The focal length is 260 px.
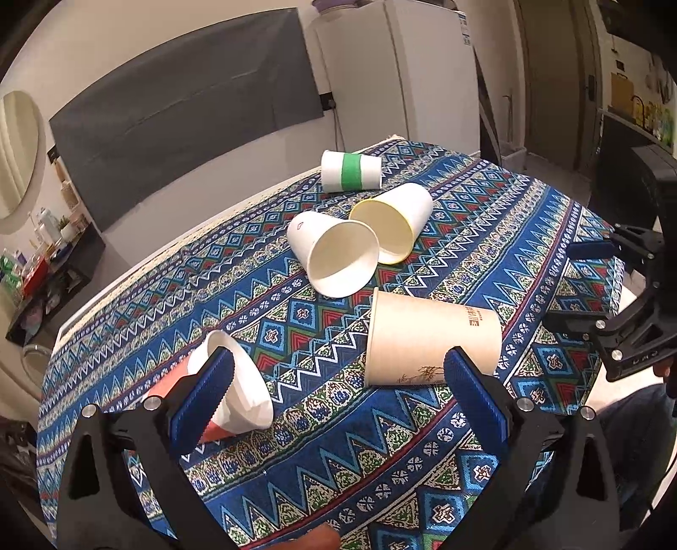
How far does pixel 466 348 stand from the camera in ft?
0.461

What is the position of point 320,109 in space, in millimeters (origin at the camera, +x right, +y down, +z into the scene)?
(-84, -785, 1057)

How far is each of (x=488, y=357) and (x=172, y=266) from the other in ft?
1.460

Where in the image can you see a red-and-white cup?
[232,392]

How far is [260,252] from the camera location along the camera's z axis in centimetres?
33.8

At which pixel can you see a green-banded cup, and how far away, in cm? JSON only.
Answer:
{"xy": [349, 171], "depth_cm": 37.6}

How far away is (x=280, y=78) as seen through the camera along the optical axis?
87.6cm

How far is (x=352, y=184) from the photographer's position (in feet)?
1.278

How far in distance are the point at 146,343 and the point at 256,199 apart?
0.336 metres

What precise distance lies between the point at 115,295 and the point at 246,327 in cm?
34.1

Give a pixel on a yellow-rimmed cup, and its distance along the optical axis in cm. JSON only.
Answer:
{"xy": [394, 222], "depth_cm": 24.2}

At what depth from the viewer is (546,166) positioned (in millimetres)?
1776

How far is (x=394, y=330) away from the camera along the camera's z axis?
0.145 m

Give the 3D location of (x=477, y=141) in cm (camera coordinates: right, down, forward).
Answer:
(66.3, -63.4, 99.3)

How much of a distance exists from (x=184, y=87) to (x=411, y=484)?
1220mm

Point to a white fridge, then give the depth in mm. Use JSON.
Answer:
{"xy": [406, 72], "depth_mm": 651}

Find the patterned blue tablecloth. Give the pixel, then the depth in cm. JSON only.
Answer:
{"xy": [487, 220], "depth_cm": 30.0}

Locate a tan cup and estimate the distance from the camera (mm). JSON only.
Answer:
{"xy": [427, 339], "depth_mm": 143}

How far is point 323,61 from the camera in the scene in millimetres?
917

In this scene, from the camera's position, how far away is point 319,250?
228mm

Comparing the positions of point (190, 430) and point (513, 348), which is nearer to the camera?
point (190, 430)

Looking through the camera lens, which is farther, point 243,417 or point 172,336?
point 172,336
